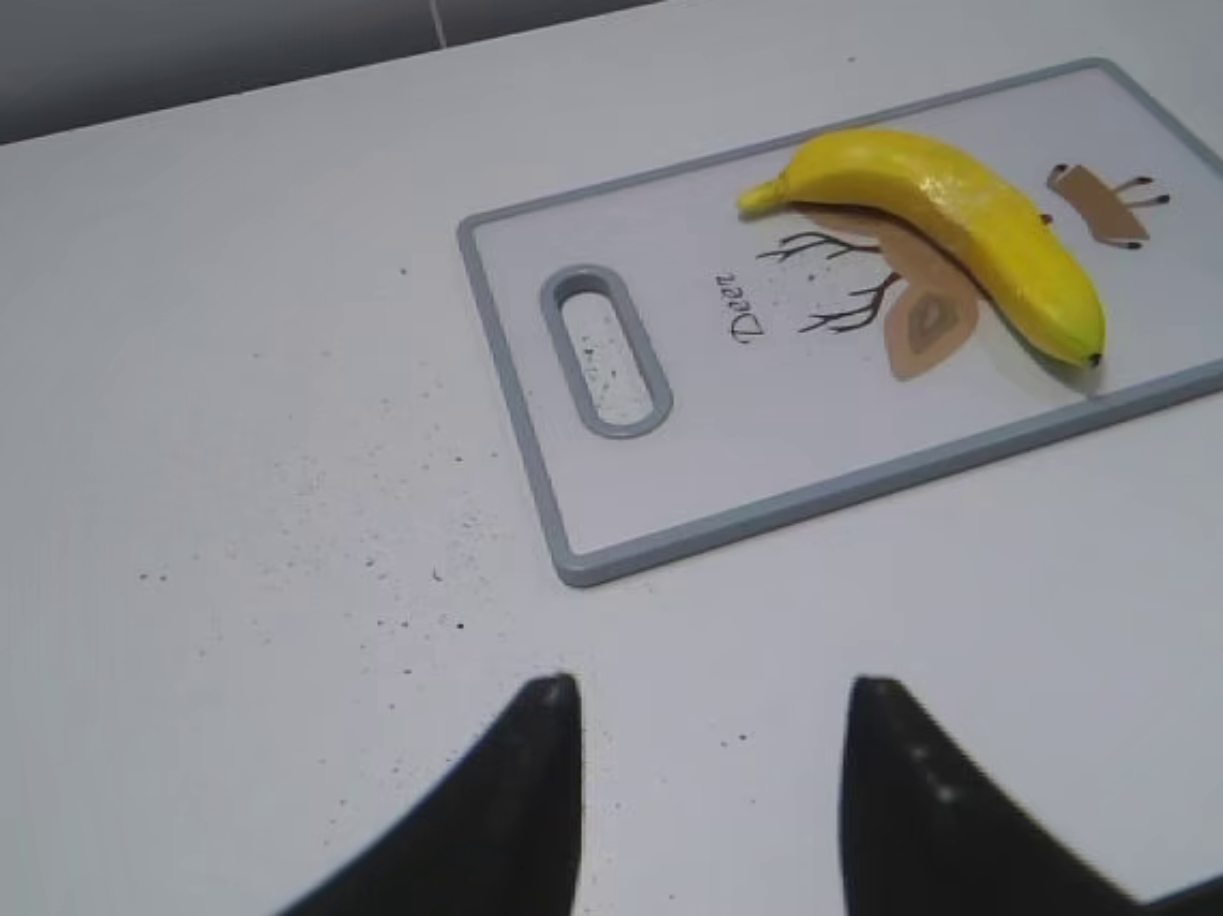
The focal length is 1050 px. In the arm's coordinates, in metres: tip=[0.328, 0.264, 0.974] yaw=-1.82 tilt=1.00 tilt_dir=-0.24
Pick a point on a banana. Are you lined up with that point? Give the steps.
Banana: at (923, 181)
Where the gripper would land if lowered straight down: below the picture
Error right in the picture ≈ 0.097 m
Error up in the picture ≈ 0.347 m
Picture right, in the arm's axes = (cos(yaw), sin(yaw)) = (cos(-1.82), sin(-1.82)) = (-0.247, -0.969)
Picture up, in the arm's axes = (-sin(yaw), cos(yaw)) = (0.969, -0.247)
Move = error right × picture right + error up × picture up = 0.097 × (-0.247, -0.969) + 0.347 × (0.969, -0.247) = (0.312, -0.180) m
New position = tip + move = (0.328, 0.264) + (0.312, -0.180) = (0.640, 0.084) m
Distance to move = √(0.312² + (-0.180)²) = 0.360 m
Lined up (within 0.02 m)? 0.360 ≥ 0.02, so no
